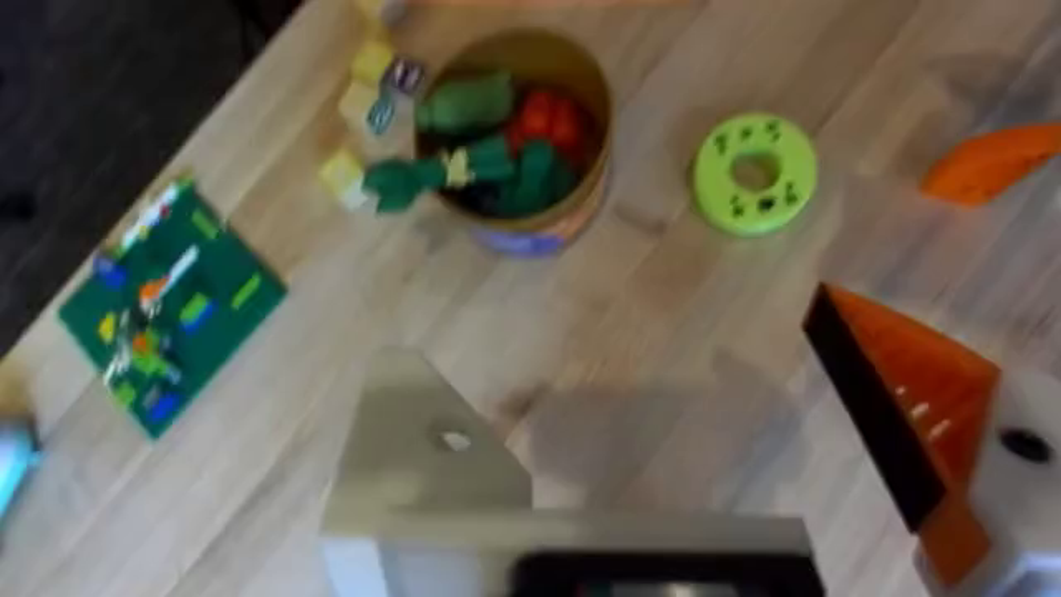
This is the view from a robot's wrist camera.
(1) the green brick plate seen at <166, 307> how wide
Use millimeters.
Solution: 164 millimeters
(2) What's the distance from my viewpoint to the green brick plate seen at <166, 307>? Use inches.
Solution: 20.7 inches
